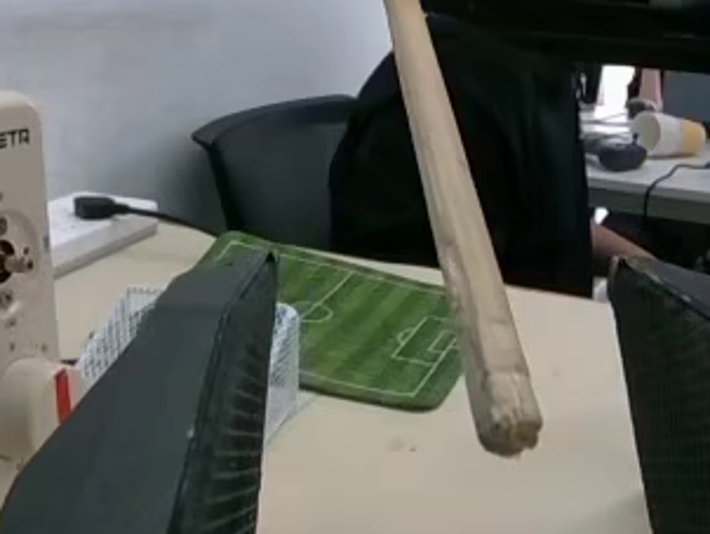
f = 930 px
The camera sees pixel 708,335 at a depth of 0.076 m.
The camera sees pixel 245,514 at a depth of 0.078 m.
The camera sees pixel 309,342 at a depth of 0.619 m.
The camera sees pixel 184,492 at a depth of 0.063 m.
The camera sees pixel 668,358 at a depth of 0.086 m.
The camera sees pixel 55,452 at a depth of 0.066 m.
Pixel 245,514 and pixel 55,452 are 0.018 m apart.
